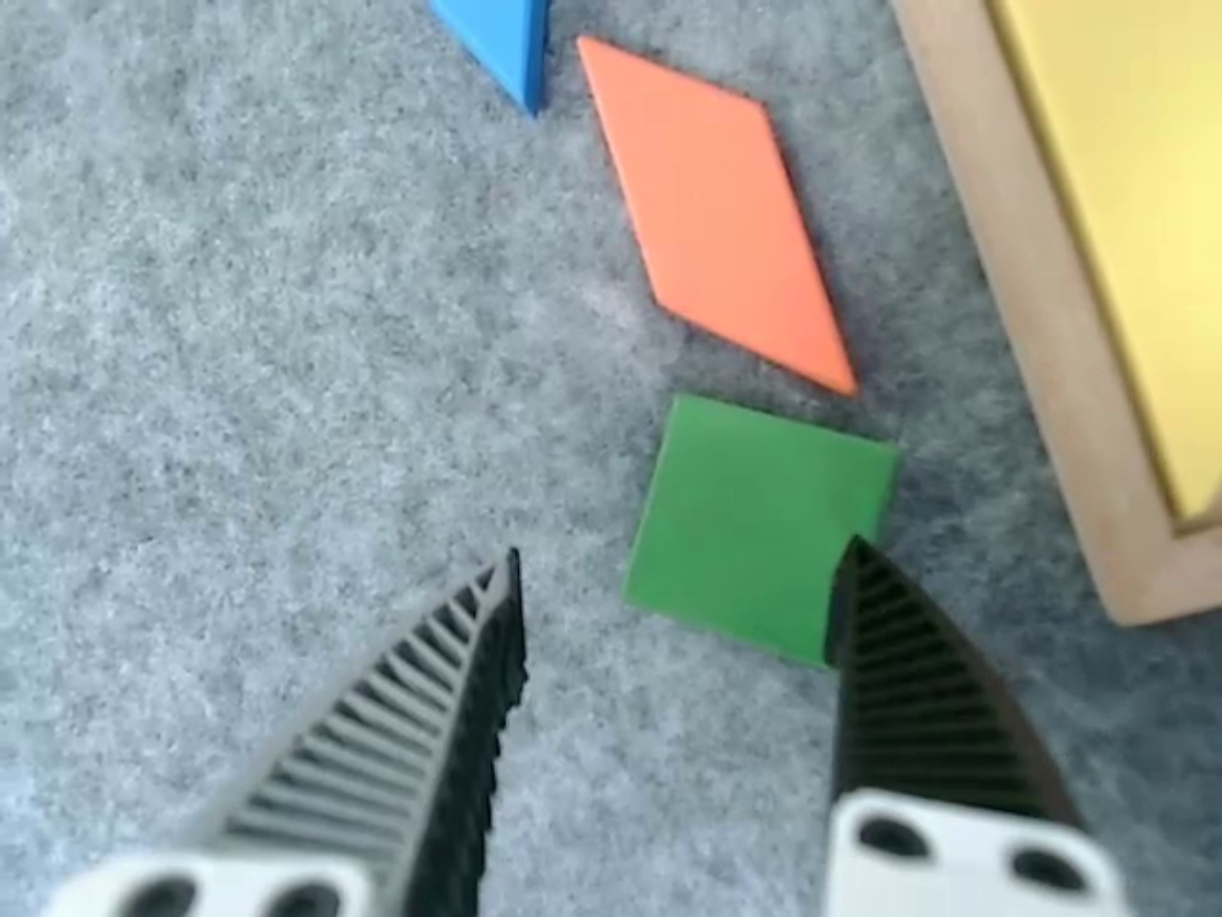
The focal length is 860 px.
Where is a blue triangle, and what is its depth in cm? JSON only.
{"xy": [503, 33], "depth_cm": 14.9}
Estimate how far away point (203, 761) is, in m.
0.17
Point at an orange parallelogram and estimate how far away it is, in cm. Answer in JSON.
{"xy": [715, 211], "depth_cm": 13.7}
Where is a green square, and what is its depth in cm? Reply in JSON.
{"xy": [757, 505], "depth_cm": 13.4}
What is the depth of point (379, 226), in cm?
16.4
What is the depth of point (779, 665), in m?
0.14
